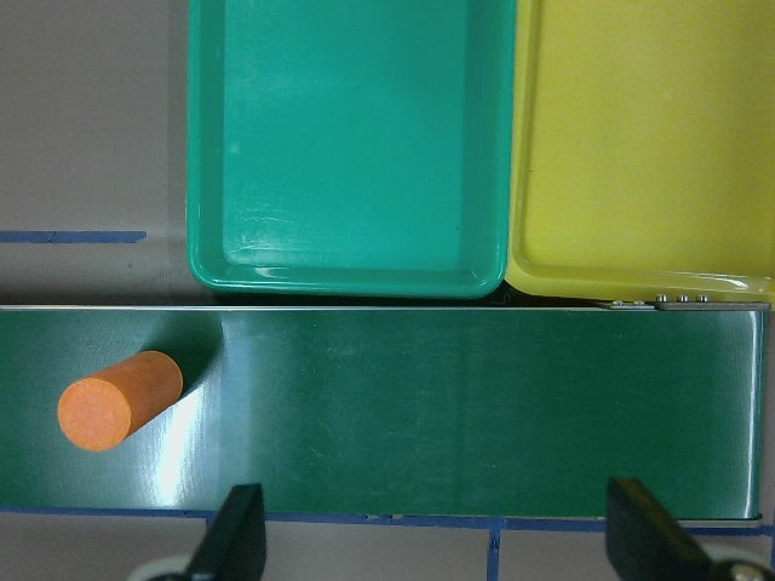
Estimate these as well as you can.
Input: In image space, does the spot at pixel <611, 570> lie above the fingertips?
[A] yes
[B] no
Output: [B]
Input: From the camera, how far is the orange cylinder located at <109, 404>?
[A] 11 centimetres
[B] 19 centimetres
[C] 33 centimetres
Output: [C]
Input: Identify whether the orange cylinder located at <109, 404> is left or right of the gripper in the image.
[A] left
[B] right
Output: [A]
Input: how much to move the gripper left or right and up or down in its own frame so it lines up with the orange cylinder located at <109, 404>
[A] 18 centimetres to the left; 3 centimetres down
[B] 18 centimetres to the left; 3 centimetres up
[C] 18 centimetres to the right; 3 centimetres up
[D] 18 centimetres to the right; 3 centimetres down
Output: [A]
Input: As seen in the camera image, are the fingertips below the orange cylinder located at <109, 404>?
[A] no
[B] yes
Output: [B]
